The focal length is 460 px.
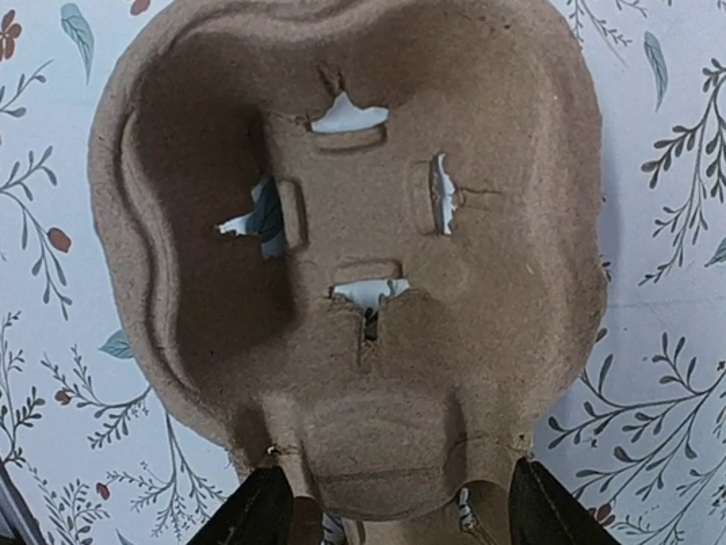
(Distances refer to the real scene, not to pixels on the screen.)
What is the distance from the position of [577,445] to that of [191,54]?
163 mm

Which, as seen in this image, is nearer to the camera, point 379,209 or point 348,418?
point 348,418

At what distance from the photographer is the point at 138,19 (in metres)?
0.12

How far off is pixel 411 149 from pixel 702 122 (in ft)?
0.32

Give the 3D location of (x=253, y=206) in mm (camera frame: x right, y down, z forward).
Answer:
(-30, -18, 122)

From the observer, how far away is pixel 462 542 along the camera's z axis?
0.483 ft

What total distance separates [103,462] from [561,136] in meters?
0.19

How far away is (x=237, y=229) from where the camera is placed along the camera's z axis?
125 mm

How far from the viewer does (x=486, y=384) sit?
3.68 inches

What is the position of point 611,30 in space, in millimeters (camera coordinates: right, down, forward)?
(74, -72, 111)

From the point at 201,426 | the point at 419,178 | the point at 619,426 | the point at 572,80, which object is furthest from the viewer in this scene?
the point at 619,426

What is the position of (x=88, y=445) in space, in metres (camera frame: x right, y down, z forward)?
(-0.108, 0.068, 0.151)

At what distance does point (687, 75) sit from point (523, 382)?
0.11 meters

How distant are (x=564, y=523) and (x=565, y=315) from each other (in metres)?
0.04

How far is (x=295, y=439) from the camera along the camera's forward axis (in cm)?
9.4

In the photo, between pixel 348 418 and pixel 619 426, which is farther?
pixel 619 426

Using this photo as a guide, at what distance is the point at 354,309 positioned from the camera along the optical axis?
0.13m

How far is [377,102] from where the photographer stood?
0.366ft

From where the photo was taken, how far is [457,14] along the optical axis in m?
0.08

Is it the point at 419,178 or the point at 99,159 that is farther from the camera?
the point at 419,178

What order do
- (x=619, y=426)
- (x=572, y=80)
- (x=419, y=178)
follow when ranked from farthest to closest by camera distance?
(x=619, y=426), (x=419, y=178), (x=572, y=80)

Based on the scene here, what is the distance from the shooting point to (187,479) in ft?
0.50

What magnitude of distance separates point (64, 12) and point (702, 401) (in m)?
0.27
